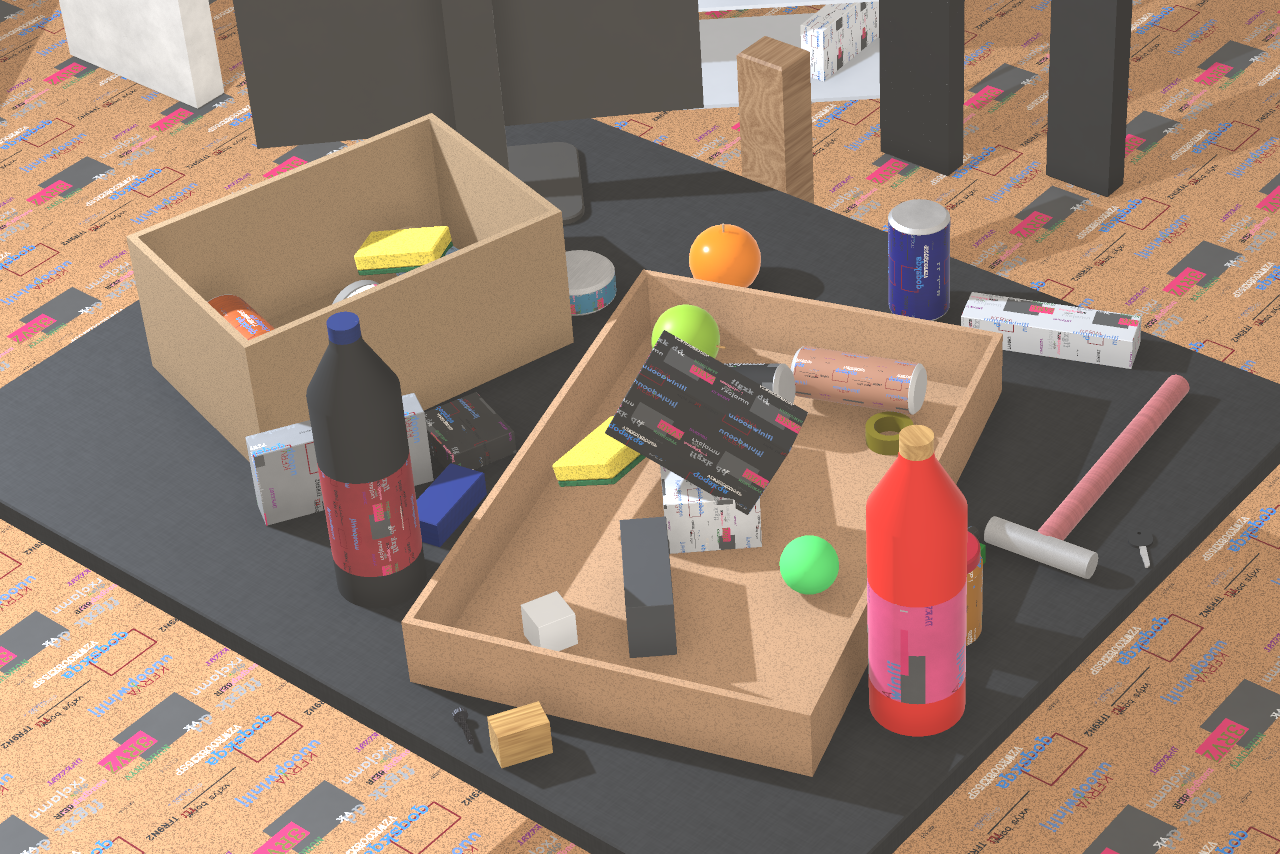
the can at pixel (859,380) ↔ the box at pixel (1056,329) distance (m): 0.24
camera range to the can at pixel (859,380) (m): 2.92
pixel (490,591) → the key at pixel (1141,543) length (m): 0.63
line length pixel (679,725) to pixel (848,631) (m): 0.18
